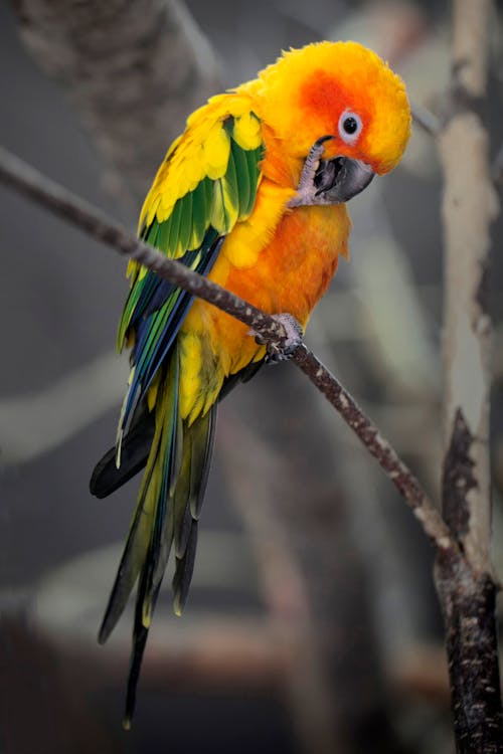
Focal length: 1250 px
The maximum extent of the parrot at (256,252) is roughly 28.0 cm.
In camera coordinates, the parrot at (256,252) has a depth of 49.3 cm.
